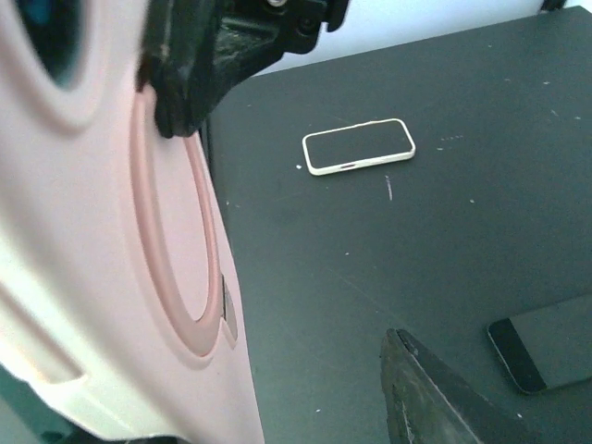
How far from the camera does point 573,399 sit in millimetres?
321

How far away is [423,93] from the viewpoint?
58.2 cm

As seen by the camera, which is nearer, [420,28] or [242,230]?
[242,230]

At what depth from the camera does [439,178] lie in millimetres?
480

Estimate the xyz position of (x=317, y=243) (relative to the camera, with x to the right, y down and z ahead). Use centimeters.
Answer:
(3.1, 2.5, 44.9)

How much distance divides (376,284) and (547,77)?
45.9cm

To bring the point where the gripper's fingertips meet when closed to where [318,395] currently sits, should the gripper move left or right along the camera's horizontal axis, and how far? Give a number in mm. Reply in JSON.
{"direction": "right", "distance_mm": 23}

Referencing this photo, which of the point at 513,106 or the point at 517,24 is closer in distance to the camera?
the point at 513,106

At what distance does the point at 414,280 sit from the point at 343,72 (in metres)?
0.409

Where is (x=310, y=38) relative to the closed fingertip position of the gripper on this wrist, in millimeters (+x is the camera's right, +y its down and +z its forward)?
(3, -97, 29)

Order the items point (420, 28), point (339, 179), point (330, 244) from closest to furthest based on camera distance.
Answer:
point (330, 244)
point (339, 179)
point (420, 28)

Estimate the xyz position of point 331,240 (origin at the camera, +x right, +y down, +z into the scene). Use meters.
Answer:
(0.049, 0.021, 0.449)

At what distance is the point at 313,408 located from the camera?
1.130 feet

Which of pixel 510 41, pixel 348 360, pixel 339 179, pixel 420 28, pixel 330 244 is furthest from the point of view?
pixel 420 28

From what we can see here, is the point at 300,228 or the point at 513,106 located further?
the point at 513,106

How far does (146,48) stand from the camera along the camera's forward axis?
0.062m

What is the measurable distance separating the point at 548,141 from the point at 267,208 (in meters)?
0.396

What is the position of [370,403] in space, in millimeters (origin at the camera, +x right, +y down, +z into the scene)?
(74, 171, 340)

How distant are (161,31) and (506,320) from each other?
40.5 centimetres

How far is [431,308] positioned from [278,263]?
0.179 meters

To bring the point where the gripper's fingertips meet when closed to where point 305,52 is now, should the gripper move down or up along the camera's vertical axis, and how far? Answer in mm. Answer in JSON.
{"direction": "up", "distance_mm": 95}

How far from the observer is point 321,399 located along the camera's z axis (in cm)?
34.8

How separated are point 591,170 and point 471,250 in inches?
8.09

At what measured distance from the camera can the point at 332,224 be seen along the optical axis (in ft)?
1.514

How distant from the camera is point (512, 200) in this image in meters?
0.446

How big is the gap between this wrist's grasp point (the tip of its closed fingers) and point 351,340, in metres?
0.301

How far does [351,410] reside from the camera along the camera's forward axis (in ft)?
1.114
